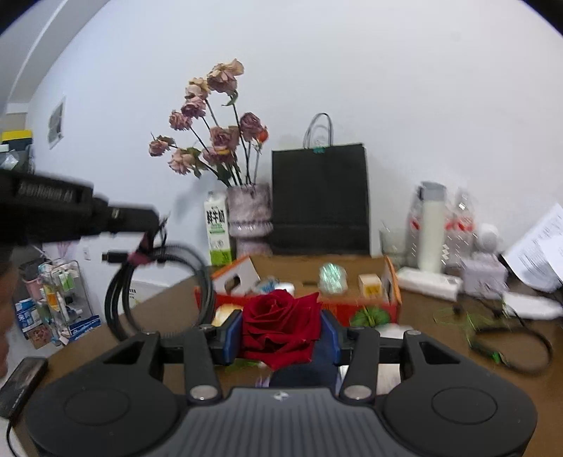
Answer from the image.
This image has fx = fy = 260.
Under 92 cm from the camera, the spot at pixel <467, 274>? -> Yes
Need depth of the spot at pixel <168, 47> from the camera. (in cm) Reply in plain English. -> The camera is separated from the spot at pixel <168, 47> by 78.0 cm.
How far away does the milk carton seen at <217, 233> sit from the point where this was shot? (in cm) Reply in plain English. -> From where the picture was taken, the milk carton seen at <217, 233> is about 79.2 cm away.
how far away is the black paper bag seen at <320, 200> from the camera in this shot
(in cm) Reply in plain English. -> From where the picture was taken, the black paper bag seen at <320, 200> is about 64.5 cm away.
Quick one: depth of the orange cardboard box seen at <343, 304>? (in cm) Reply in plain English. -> Relative to the camera, the orange cardboard box seen at <343, 304> sits at a depth of 35.8 cm.
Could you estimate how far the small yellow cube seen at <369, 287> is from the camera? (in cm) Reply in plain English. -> The small yellow cube seen at <369, 287> is at a depth of 50.5 cm.
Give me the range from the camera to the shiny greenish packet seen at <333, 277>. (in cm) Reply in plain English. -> In camera coordinates, the shiny greenish packet seen at <333, 277> has a depth of 51.4 cm.
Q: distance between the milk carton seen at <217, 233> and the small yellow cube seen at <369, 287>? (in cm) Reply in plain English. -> The distance separating the milk carton seen at <217, 233> and the small yellow cube seen at <369, 287> is roughly 49.2 cm.
